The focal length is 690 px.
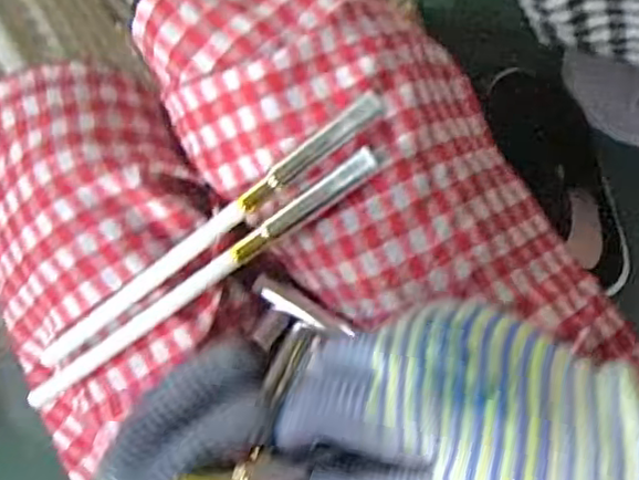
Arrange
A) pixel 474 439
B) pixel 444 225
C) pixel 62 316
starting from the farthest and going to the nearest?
pixel 62 316 → pixel 444 225 → pixel 474 439

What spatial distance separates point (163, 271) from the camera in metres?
0.370

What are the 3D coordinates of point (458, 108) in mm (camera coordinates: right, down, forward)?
(82, -77, 396)

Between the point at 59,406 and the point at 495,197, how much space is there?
0.953 ft

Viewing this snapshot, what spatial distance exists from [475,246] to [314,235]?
8.6 centimetres

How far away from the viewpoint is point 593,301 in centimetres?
36.8

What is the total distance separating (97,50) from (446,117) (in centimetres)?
44.5

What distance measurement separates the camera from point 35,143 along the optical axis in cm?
39.7

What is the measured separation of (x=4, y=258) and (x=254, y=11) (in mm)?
195

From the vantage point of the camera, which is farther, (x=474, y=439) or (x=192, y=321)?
(x=192, y=321)

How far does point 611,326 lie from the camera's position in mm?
361

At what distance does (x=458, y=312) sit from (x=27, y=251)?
249mm

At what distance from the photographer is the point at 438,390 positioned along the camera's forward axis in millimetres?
229

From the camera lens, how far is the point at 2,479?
2.927 ft

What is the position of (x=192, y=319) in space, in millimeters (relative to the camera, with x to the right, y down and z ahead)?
(-65, 42, 373)

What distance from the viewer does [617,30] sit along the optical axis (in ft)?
1.446

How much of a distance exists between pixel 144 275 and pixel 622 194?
1.682ft

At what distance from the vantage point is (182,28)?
374mm

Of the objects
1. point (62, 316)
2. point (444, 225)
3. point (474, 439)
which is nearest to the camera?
point (474, 439)

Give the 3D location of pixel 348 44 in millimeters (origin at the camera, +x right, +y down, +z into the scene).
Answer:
(17, -103, 365)

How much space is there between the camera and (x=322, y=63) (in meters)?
0.359

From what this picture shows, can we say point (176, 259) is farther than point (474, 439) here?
Yes

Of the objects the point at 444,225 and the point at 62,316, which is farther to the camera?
the point at 62,316
